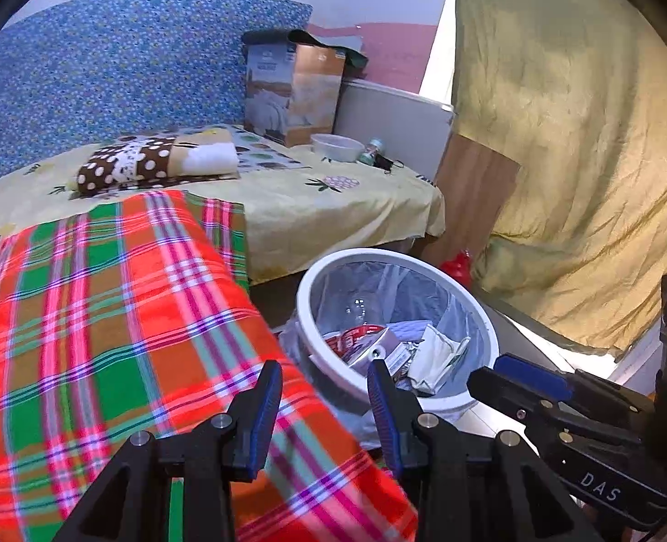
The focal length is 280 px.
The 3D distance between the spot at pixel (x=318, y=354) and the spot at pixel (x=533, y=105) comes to 44 inches.
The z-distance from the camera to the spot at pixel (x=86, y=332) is 7 inches.
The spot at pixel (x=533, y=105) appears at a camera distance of 27 inches.
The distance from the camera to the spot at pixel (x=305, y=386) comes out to 8 inches.
